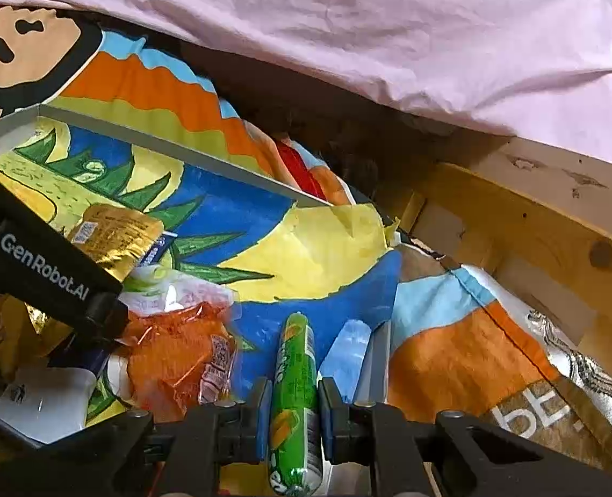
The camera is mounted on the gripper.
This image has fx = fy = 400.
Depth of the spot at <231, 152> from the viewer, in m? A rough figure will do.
roughly 0.39 m
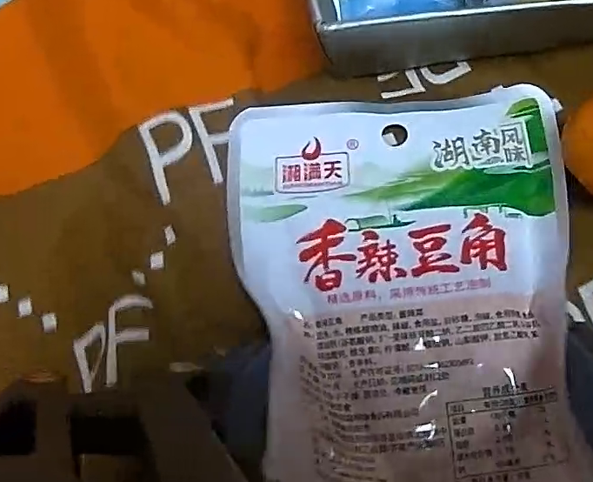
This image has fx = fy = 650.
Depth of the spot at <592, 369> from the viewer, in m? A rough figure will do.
roughly 0.10 m
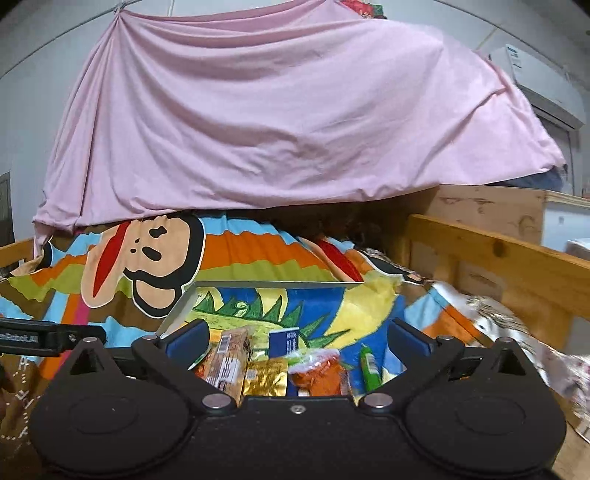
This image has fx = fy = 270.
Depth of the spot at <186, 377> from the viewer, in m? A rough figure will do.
roughly 0.06 m
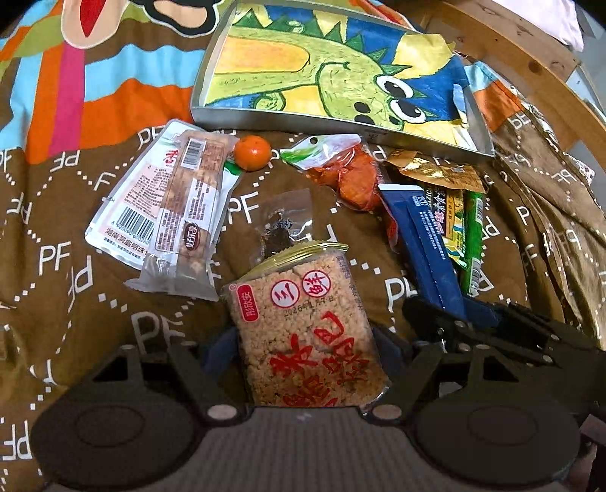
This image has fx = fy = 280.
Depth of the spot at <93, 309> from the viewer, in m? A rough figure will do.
roughly 0.12 m
